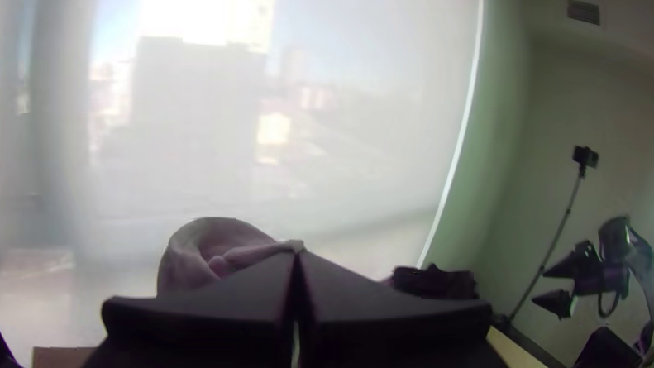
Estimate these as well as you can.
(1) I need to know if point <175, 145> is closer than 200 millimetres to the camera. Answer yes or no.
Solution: no
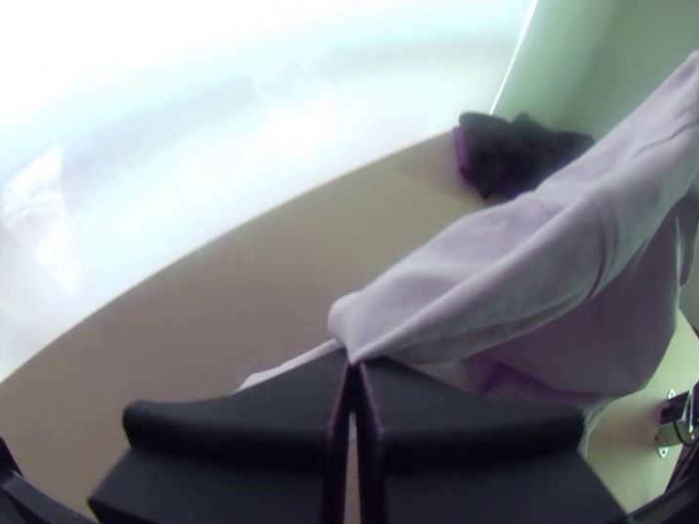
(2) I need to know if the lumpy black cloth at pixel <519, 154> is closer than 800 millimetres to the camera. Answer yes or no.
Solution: yes
